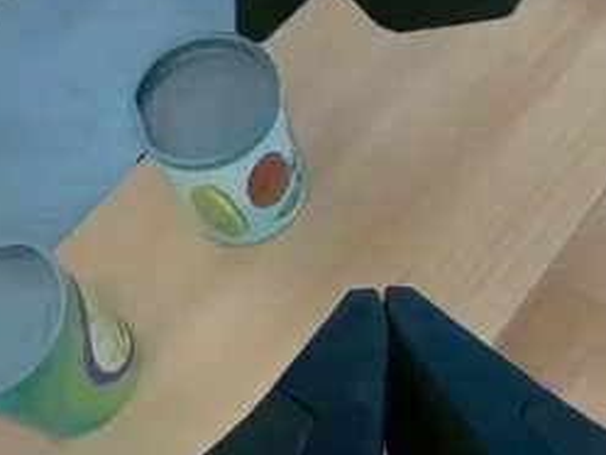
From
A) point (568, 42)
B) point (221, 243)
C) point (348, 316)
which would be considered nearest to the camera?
point (348, 316)

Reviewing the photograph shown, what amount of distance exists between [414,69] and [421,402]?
0.35m

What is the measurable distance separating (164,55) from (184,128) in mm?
37

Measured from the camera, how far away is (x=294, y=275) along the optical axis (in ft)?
1.23

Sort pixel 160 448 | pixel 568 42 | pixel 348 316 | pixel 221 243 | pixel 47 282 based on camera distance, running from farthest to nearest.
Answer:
pixel 568 42, pixel 221 243, pixel 160 448, pixel 47 282, pixel 348 316

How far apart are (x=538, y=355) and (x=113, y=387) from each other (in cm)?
27.1

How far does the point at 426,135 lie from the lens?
1.303 ft

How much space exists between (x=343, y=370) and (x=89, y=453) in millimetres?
304

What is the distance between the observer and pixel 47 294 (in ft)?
0.99

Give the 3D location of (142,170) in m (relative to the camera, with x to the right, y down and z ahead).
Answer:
(-0.083, -0.030, 0.408)

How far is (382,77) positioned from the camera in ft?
1.36

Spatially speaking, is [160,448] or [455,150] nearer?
[160,448]

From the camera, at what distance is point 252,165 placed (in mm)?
324

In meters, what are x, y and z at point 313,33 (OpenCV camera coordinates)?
(0.006, -0.107, 0.431)

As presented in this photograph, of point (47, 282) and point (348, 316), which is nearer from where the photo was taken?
point (348, 316)

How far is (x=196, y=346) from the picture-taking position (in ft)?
1.21

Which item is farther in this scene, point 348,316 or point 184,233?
point 184,233

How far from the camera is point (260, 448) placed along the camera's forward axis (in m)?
0.06

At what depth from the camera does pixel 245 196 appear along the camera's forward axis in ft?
1.11

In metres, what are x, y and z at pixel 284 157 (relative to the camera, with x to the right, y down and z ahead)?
(-0.008, -0.031, 0.344)

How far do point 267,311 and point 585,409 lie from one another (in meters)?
0.22

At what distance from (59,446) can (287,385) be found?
0.31 m

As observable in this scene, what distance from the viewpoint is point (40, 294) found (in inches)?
11.96
